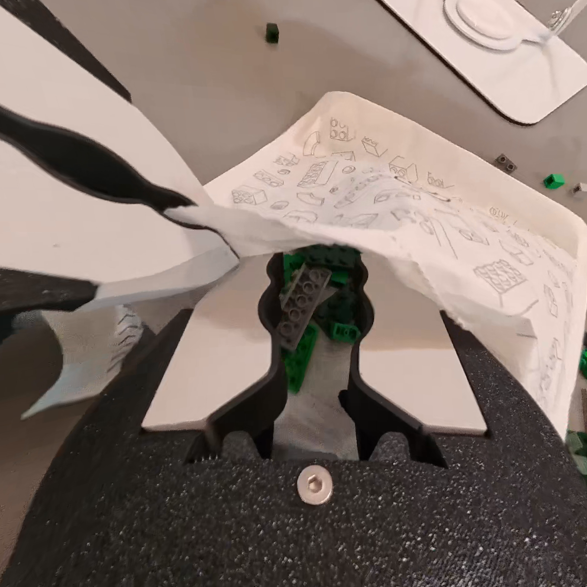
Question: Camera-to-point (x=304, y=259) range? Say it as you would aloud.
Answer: One hundred fifty-two millimetres.

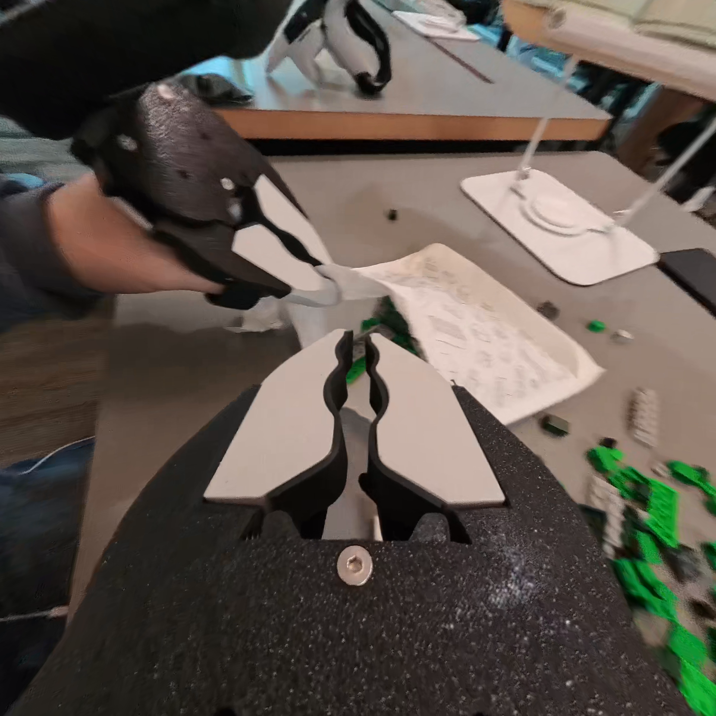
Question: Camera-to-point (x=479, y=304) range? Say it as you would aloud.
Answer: Two hundred eighty-four millimetres.

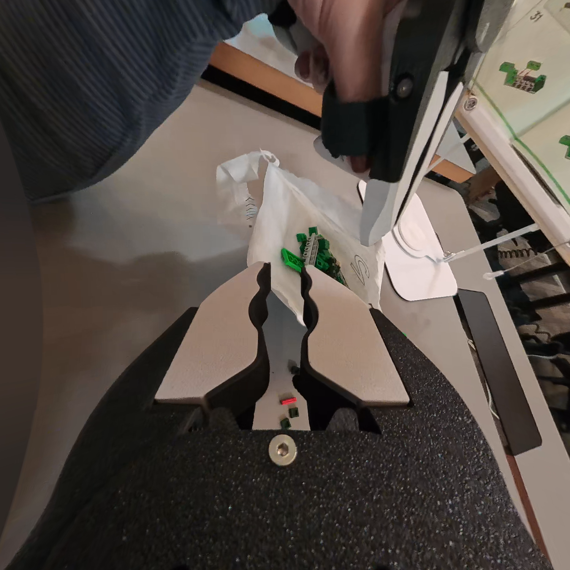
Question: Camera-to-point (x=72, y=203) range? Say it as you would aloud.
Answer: Two hundred eleven millimetres.

